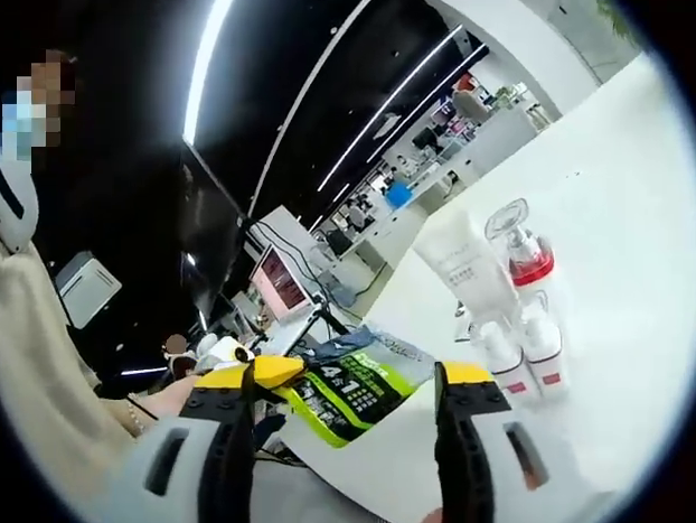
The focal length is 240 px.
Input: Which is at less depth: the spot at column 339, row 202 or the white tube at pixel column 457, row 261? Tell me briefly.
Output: Going with the white tube at pixel column 457, row 261.
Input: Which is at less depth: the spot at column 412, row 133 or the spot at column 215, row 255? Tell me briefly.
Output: Going with the spot at column 215, row 255.
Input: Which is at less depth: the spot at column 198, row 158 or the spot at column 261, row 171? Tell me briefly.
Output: Going with the spot at column 198, row 158.
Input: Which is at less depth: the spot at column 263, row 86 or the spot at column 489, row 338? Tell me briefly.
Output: Going with the spot at column 489, row 338.
